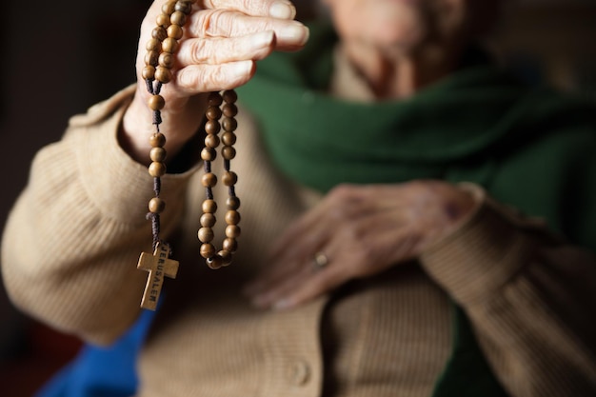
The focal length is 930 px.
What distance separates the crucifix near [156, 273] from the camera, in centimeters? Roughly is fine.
58 cm
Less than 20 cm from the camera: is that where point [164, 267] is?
No
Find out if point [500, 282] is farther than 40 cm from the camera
Yes
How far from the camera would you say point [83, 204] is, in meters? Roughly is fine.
0.71 m
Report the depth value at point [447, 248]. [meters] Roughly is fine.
0.86 m
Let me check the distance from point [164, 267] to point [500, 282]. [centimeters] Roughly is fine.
38 cm
